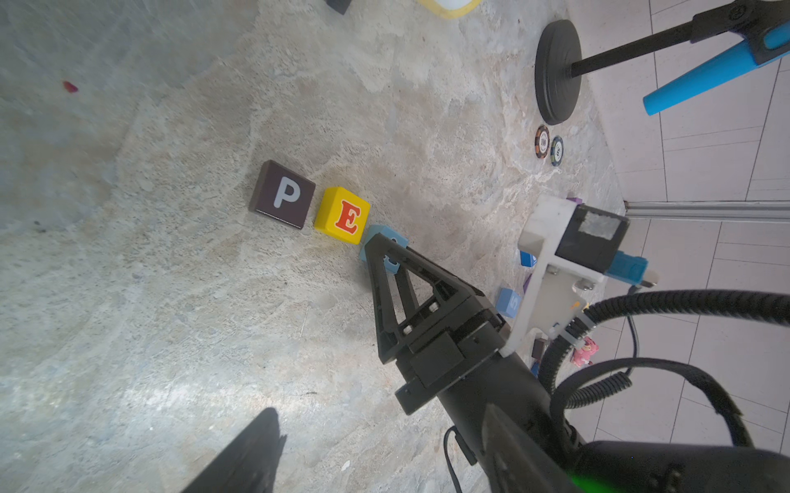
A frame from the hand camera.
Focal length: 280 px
How far is the block at (344, 211) from the fingertips, broken down into sideways, up-down and forward-back?
26 mm left; 32 mm up; 113 mm forward.
What's the camera depth reading for the cube at (508, 300)?
Approximately 356 mm.
How far sideways must you move the gripper to be aligned with the cube at (508, 300)?
161 mm right.
